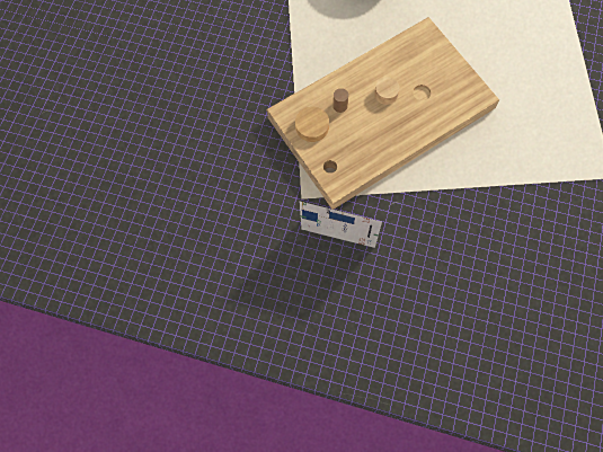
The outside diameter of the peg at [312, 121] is 3 centimeters.
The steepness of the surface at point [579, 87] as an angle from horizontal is 0 degrees.
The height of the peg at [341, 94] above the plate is 2 centimeters.
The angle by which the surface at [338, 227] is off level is 90 degrees.
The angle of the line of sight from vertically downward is 18 degrees.
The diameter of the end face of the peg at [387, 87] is 2 centimeters.
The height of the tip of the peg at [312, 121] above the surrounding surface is 1 centimeter.
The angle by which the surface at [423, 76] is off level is 0 degrees.
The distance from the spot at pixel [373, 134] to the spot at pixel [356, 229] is 10 centimeters.
